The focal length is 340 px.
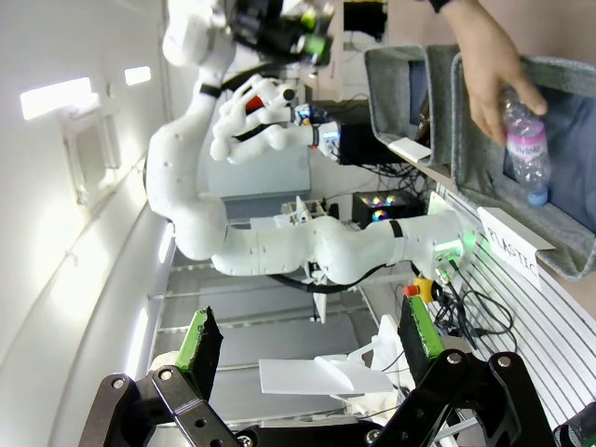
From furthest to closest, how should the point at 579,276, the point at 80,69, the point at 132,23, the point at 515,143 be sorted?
the point at 132,23 → the point at 80,69 → the point at 515,143 → the point at 579,276

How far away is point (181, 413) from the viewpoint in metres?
0.08

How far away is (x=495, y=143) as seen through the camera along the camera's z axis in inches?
18.23

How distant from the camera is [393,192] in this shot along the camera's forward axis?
252.7 cm

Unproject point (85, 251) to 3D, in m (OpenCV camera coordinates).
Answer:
(-1.561, 0.159, 2.141)

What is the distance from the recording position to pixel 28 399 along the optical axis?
3.886ft

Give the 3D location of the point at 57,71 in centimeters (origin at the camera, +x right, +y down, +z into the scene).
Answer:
(-177.0, -116.6, 183.5)

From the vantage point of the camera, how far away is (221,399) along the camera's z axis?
2.85 metres

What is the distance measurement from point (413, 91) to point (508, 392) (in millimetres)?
774

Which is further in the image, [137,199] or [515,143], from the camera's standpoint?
[137,199]

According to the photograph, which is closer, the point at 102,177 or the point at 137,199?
the point at 102,177

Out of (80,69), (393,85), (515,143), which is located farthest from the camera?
(80,69)

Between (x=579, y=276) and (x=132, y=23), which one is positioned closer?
(x=579, y=276)

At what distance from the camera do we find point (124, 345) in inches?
99.13

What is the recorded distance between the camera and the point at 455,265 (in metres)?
0.80

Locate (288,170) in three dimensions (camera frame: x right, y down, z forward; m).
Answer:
(-0.163, -0.947, 5.363)

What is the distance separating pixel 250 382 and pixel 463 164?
121.47 inches

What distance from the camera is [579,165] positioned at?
31.6 centimetres

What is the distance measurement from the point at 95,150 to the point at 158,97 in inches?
90.98

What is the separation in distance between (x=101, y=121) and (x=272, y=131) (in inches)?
74.50

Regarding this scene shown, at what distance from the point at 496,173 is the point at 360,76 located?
90.46 inches

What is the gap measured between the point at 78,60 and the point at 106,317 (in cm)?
212.5

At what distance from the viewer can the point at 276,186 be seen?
214.93 inches
